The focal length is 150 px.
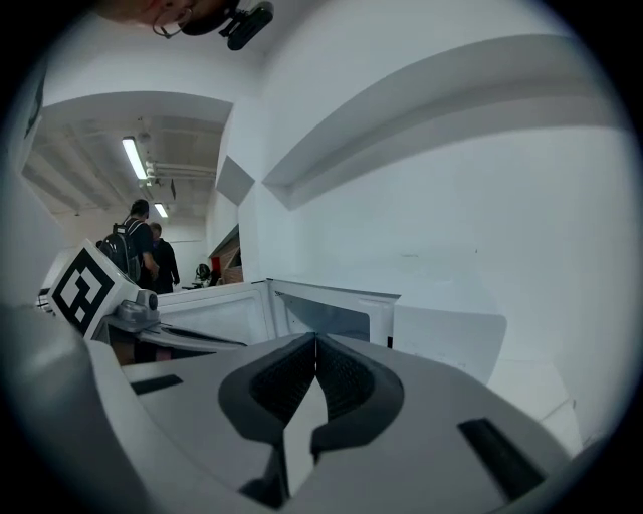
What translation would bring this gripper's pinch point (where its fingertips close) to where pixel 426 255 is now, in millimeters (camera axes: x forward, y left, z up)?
(245, -288, 57)

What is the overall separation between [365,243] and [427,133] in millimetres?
384

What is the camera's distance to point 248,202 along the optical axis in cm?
78.1

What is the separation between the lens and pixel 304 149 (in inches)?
19.61

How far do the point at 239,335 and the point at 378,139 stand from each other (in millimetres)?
714

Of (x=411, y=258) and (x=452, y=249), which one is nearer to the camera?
(x=452, y=249)

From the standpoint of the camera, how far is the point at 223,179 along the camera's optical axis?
0.76 metres

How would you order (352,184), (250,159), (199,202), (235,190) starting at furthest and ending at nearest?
(199,202), (235,190), (250,159), (352,184)

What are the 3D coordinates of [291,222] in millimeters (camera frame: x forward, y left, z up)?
(799, 152, 187)

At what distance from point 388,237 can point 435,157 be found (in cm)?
26.1

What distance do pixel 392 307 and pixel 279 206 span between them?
748 mm

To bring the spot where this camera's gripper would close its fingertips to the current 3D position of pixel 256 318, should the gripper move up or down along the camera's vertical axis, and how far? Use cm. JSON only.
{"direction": "down", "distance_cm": 10.8}

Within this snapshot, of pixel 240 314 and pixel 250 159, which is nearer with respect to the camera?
pixel 240 314

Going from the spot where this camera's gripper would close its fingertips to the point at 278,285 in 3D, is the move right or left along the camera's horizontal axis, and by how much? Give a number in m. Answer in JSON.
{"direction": "left", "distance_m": 0.092}

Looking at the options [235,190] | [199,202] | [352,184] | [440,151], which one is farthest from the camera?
[199,202]

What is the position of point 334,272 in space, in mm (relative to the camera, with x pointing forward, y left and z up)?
(606, -57, -64)

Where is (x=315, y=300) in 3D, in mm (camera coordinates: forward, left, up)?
(254, 7, -76)

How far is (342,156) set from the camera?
0.52 m

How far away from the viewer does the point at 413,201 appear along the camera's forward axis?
0.36 metres

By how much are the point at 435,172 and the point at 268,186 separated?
0.72m

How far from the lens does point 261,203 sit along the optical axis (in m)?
0.70

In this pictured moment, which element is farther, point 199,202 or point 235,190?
point 199,202

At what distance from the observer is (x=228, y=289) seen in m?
0.32

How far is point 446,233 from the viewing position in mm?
309

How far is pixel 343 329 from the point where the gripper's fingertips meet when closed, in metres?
0.43

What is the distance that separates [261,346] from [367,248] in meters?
0.45

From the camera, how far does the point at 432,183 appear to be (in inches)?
12.43
